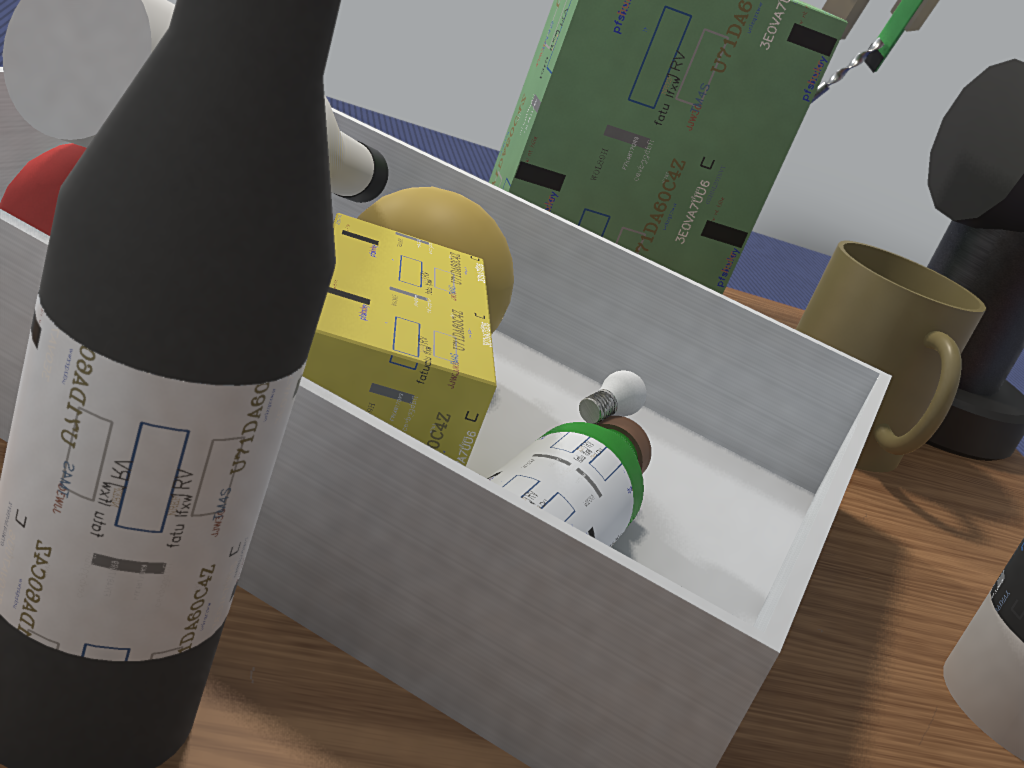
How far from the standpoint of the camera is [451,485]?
1.083ft

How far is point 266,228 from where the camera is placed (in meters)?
0.232

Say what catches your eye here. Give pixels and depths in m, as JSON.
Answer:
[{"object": "bulb", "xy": [614, 397], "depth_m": 0.490}]

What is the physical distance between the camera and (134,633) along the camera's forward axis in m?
0.265

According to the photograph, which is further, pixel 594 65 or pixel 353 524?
pixel 594 65

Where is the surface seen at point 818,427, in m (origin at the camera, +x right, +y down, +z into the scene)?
(0.155, 0.022, 0.584)

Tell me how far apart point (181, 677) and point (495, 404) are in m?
0.288

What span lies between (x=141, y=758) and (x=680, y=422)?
0.379 meters

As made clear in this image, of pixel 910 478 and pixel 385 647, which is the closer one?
pixel 385 647

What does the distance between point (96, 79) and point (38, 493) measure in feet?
0.625

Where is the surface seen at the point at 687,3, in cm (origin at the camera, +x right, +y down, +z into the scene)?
(10.2, -22.0, 67.0)

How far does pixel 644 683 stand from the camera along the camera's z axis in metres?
0.322

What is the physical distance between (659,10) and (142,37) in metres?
0.367

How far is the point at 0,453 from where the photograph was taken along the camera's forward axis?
389 millimetres

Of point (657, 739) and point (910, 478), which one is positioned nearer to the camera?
point (657, 739)

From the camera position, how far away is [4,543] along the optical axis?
26.3cm

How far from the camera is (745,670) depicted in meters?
0.309

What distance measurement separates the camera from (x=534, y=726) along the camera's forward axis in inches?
13.38
